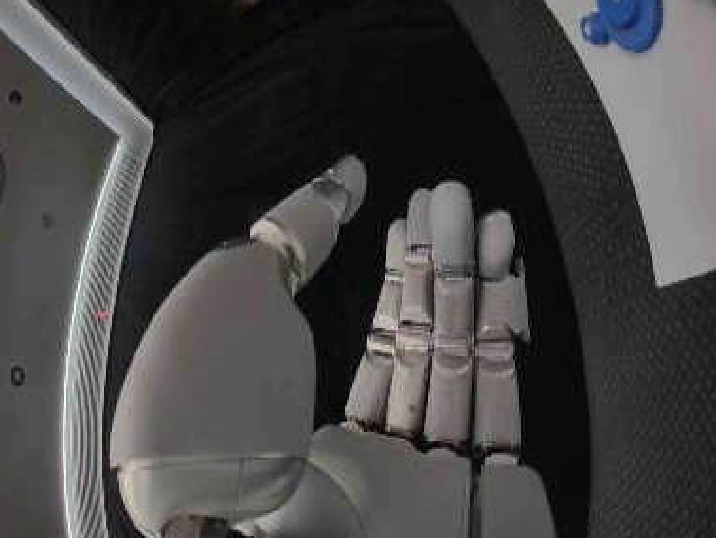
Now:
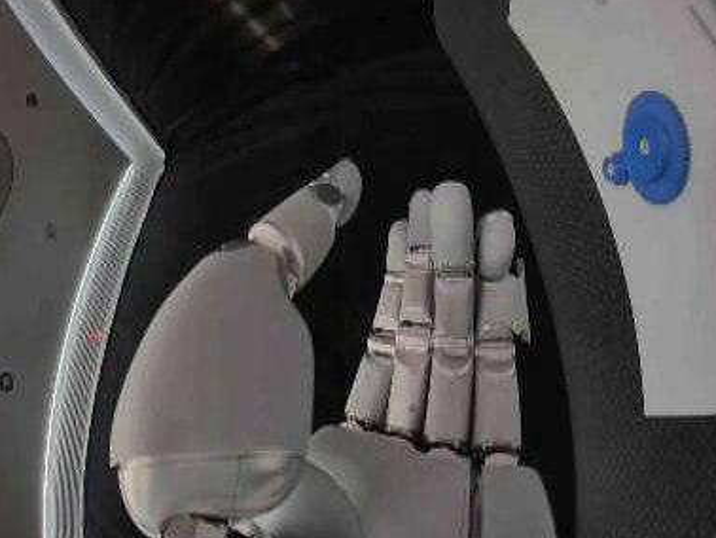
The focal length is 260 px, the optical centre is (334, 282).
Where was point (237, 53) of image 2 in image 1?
[218, 12]
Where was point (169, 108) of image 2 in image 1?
[154, 79]
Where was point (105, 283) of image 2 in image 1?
[105, 262]
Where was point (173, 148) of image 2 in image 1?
[161, 117]
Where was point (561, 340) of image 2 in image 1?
[562, 237]
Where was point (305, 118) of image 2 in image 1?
[292, 66]
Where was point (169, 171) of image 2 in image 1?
[159, 140]
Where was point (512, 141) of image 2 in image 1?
[496, 43]
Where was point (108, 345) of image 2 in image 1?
[114, 323]
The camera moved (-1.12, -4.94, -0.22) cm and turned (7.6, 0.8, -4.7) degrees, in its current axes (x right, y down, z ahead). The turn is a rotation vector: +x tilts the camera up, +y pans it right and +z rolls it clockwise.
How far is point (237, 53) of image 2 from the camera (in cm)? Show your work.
Match in image 1: (218, 12)
Lens distortion: too large to triangulate
Estimated depth ~ 104.3 cm
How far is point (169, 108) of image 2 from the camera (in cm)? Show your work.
Match in image 1: (154, 79)
Lens distortion: too large to triangulate
Estimated depth ~ 122.2 cm
